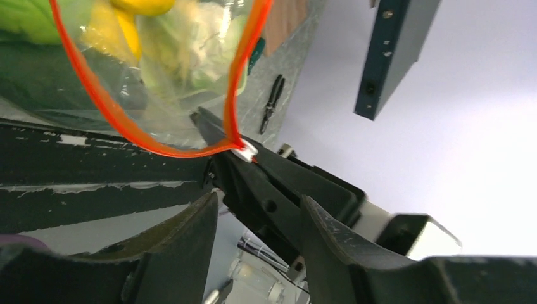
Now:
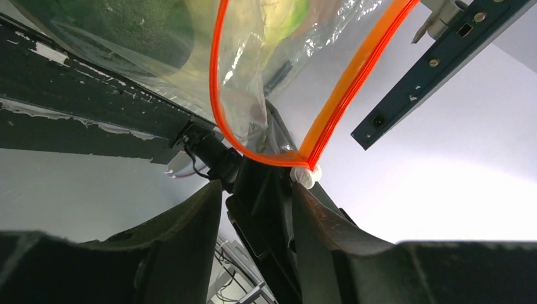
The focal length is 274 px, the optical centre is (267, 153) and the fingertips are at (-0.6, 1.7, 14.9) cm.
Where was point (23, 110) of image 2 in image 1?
[69, 190]
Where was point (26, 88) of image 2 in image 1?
[66, 172]
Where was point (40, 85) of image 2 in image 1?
[74, 166]
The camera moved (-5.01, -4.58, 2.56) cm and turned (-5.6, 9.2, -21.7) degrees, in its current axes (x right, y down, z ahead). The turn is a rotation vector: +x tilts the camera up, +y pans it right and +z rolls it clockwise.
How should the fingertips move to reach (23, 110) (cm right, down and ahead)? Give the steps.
In image 1: (69, 190)
Lens distortion: small
With the camera's turn undone = (69, 190) rotated by (5.6, -9.2, 21.7) degrees = (-2, 71)
Parallax in y = 71 - 110 = -39 px
Pixels from centre = 71 - 153 = -82 px
Depth = (focal length · move down - pixels from centre · move ahead) / parallax = (274 · (-4.58) - (-82) · 2.56) / (-39) = (-1254.92 - (-209.92)) / (-39) = -1045 / (-39) = 26.8 cm
Right of the camera ≈ -24.2 cm
Down from the camera ≈ -4.3 cm
Offset = (right, down, depth) - fingertips = (-24.2, -4.3, 26.8) - (-0.6, 1.7, 14.9) = (-23.6, -6.0, 11.9) cm
If I closed now, would that point be between the fingertips? no
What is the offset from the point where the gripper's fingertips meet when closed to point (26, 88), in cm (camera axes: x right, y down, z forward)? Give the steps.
In image 1: (66, 172)
Lens distortion: small
With the camera's turn undone = (66, 172) rotated by (5.6, -9.2, 21.7) degrees = (0, 49)
Parallax in y = 49 - 88 = -39 px
Pixels from centre = 49 - 153 = -104 px
Depth = (focal length · move down - pixels from centre · move ahead) / parallax = (274 · (-4.58) - (-104) · 2.56) / (-39) = (-1254.92 - (-266.24)) / (-39) = -988.68 / (-39) = 25.4 cm
Right of the camera ≈ -22.7 cm
Down from the camera ≈ -6.0 cm
Offset = (right, down, depth) - fingertips = (-22.7, -6.0, 25.4) - (-0.6, 1.7, 14.9) = (-22.1, -7.7, 10.5) cm
If I closed now, would that point be between the fingertips? no
